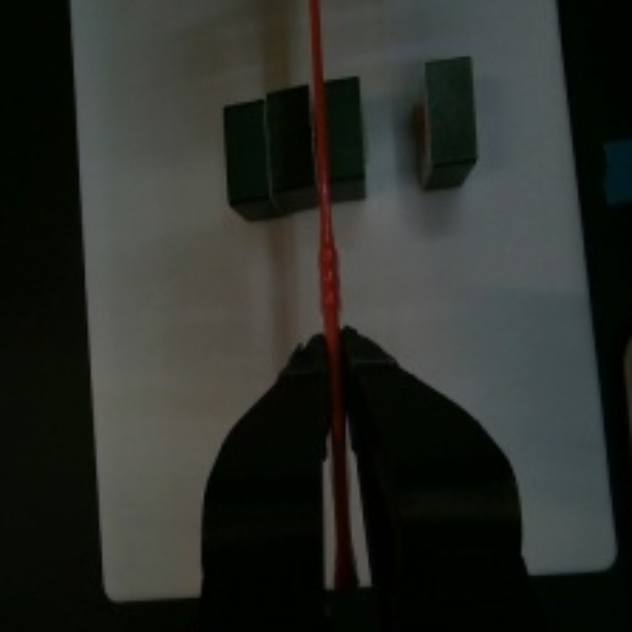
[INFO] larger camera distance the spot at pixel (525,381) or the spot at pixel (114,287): the spot at pixel (114,287)
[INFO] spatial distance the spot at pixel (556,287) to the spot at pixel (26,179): 11.9 inches
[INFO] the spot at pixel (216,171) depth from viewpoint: 9.7 inches
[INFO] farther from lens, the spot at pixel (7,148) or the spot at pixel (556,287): the spot at pixel (7,148)
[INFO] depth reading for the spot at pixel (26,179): 10.4 inches
